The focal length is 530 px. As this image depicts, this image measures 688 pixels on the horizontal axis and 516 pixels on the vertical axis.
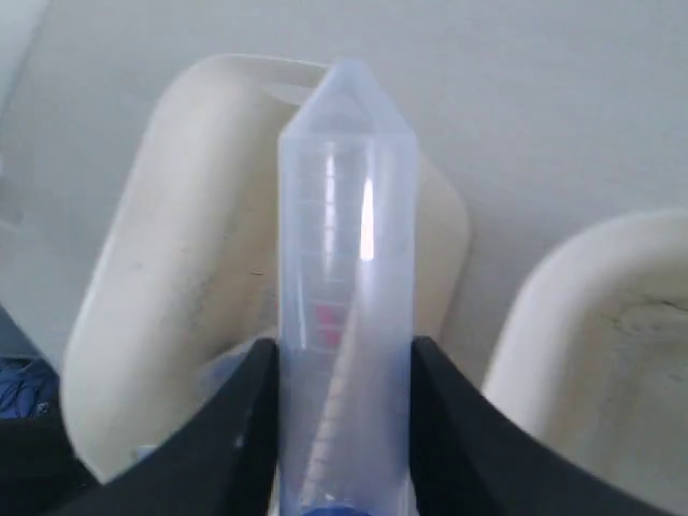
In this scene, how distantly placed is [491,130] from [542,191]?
0.180 feet

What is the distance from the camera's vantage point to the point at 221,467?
6.8 centimetres

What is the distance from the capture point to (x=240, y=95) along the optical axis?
364 mm

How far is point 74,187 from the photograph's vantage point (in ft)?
1.921

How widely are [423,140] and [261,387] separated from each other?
0.311 meters

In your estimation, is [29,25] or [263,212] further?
[29,25]

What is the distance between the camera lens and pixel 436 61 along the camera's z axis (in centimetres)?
38.6

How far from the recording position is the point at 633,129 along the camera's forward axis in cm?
31.1

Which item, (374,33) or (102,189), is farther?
(102,189)

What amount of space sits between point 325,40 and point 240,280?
21.3cm

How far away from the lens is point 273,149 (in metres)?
0.412

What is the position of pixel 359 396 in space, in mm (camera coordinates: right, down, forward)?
(3, 28, 94)

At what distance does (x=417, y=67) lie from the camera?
1.289 feet

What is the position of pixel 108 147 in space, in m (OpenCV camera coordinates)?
(-0.251, -0.096, 0.572)

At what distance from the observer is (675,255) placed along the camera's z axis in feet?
0.668

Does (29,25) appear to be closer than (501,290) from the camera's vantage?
No

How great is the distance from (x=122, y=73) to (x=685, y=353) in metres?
0.577
